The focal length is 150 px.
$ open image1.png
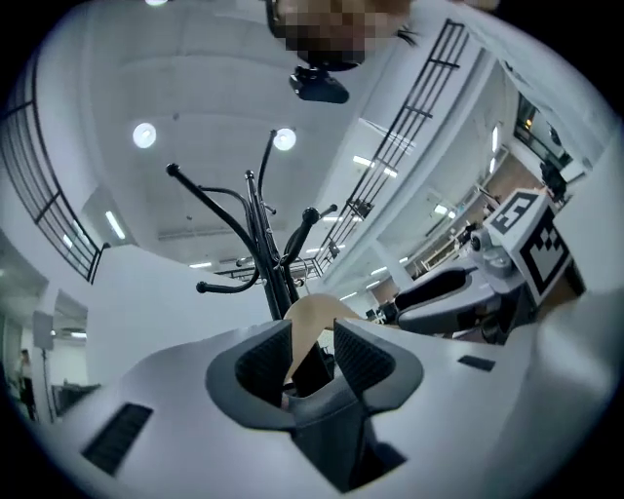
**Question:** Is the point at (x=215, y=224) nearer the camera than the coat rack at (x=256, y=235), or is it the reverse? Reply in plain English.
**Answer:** The closer one is the coat rack at (x=256, y=235).

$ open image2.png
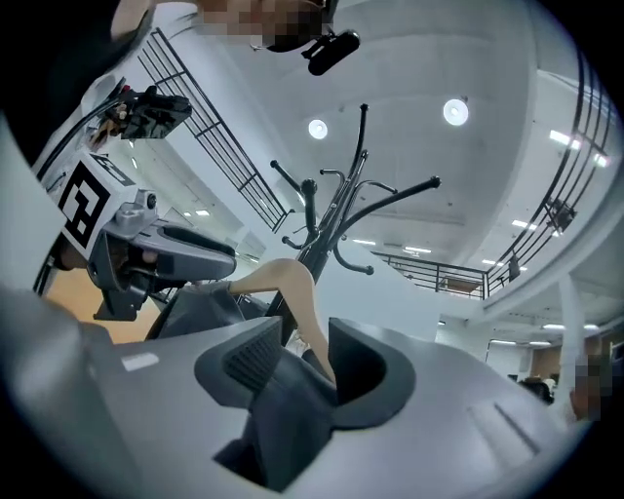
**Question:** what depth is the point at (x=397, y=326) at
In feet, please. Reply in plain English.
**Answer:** 6 ft.

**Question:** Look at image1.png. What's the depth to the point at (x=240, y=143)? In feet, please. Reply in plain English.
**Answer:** Estimated at 11 ft.

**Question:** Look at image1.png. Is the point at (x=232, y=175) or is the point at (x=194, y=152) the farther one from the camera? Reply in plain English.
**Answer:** Probably the point at (x=232, y=175).

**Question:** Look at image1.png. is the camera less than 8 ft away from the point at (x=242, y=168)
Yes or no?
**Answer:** no

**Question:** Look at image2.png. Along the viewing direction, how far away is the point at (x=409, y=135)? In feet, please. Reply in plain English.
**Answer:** Close to 9 ft.

